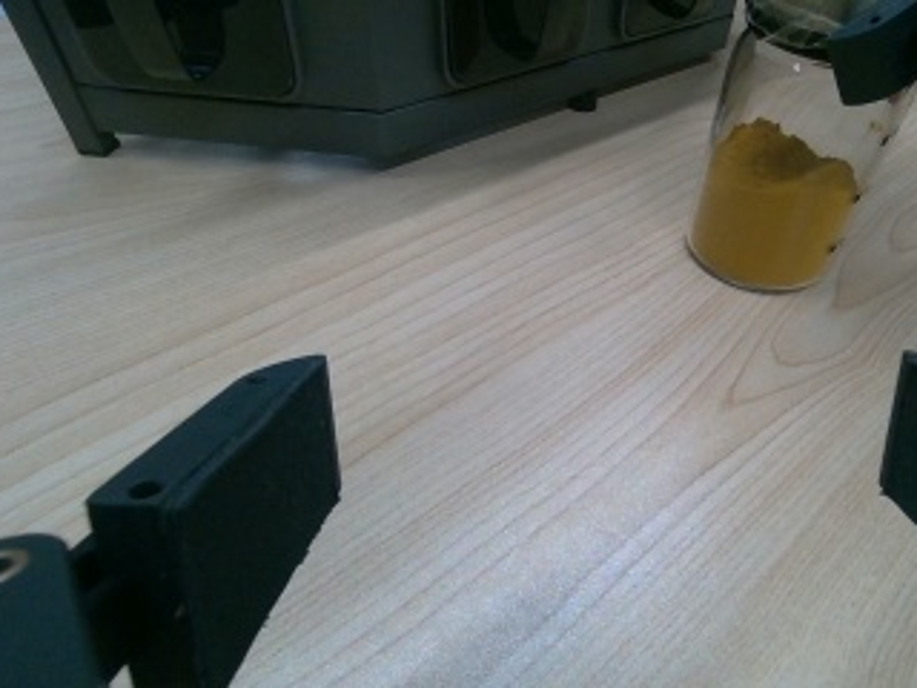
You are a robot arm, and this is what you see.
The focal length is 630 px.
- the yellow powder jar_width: 5 cm
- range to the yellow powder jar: 19 cm
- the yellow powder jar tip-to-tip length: 7 cm
